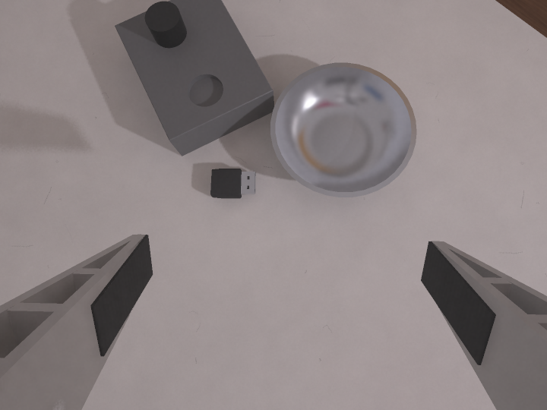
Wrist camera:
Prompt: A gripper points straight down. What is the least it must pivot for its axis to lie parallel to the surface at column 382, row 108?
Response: 42 deg

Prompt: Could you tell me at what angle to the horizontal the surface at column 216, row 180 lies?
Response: 3 deg

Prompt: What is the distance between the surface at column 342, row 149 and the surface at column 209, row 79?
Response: 4 inches

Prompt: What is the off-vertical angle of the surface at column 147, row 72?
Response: 90 deg

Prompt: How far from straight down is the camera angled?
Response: 13 deg

